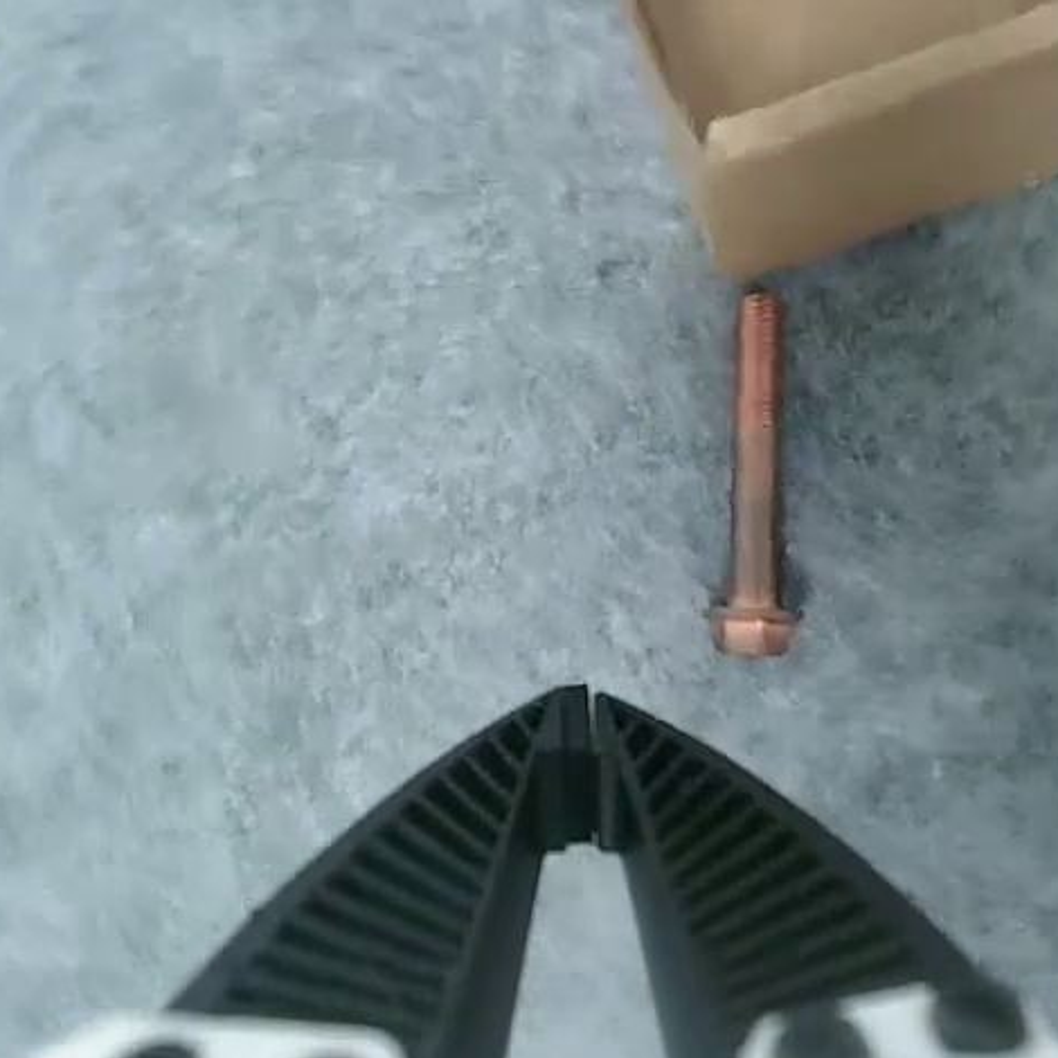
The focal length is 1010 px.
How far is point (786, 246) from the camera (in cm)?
20.3
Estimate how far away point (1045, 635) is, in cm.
21.0
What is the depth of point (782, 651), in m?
0.20
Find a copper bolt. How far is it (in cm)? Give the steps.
Location: (752, 624)
Opposite edges: (754, 293), (754, 656)
Apparent size = 656 - 293 = 363 px
True size ≈ 7.6 cm
Depth = focal length * true size / apparent size = 1010 * 7.6 / 363 = 21.1 cm
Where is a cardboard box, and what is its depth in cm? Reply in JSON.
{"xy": [831, 122], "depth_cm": 15.2}
